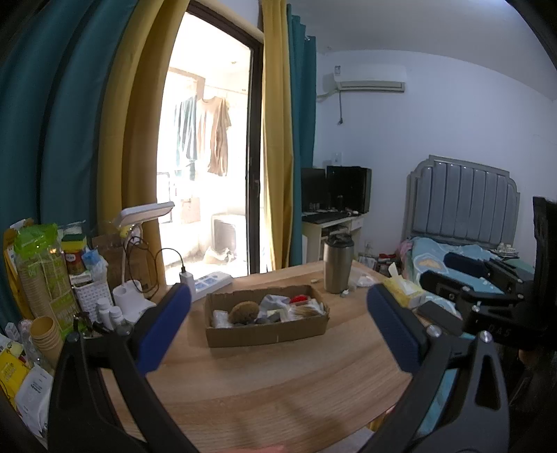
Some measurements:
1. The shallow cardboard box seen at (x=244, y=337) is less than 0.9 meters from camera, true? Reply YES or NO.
YES
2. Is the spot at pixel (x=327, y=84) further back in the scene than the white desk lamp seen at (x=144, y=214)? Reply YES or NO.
YES
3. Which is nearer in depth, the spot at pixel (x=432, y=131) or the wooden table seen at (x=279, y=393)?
the wooden table seen at (x=279, y=393)
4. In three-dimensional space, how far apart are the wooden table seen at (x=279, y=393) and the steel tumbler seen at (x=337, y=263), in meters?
0.381 meters
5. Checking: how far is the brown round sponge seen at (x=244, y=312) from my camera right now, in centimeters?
42.6 centimeters
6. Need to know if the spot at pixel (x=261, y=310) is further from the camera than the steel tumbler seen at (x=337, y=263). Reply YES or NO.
NO
